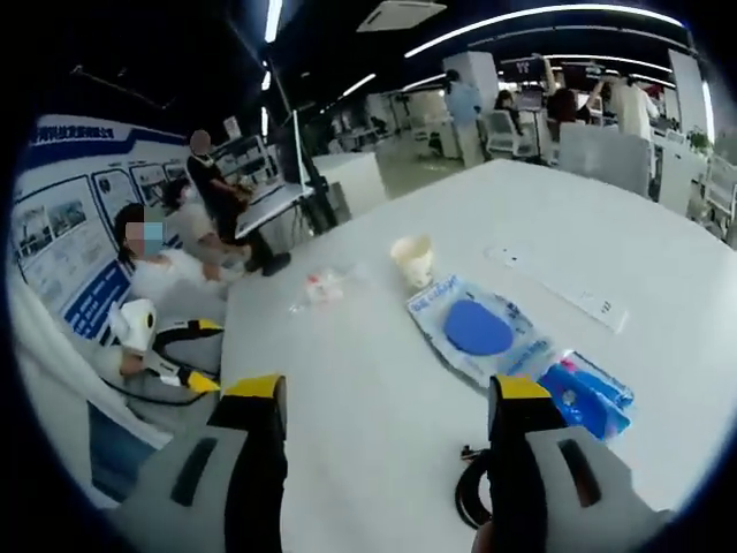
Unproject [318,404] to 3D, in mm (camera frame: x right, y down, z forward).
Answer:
(-87, 185, 288)

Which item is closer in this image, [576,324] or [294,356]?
[576,324]

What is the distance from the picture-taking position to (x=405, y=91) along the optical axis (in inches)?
157.51

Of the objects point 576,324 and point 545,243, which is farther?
point 545,243

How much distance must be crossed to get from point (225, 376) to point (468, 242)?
57.0cm

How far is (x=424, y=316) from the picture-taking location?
0.36 metres

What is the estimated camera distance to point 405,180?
370.7 cm

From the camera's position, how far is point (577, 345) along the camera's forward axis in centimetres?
23.4

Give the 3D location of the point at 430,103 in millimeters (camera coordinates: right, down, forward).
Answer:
(951, -3305, 3963)

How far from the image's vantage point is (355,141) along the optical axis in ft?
15.59

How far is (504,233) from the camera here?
48.2cm

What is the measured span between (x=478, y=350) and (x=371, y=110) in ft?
17.66

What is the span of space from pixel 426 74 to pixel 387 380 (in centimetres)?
534.0

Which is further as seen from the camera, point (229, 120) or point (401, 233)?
point (229, 120)

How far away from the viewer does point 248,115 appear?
11.180 ft

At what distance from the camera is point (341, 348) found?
14.27 inches

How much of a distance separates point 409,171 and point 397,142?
3.985 feet
